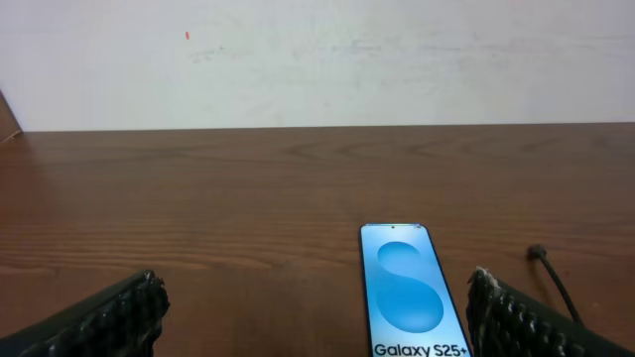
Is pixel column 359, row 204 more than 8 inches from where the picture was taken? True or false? true
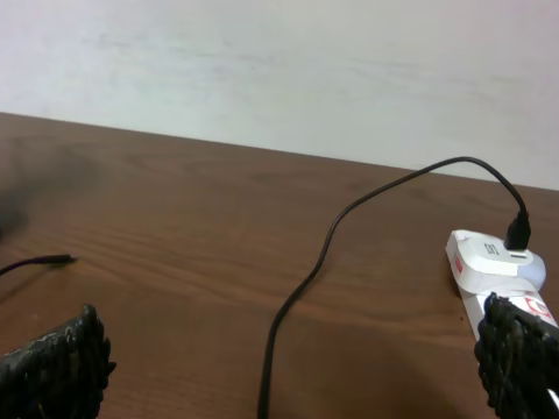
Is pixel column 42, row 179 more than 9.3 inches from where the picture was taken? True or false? true
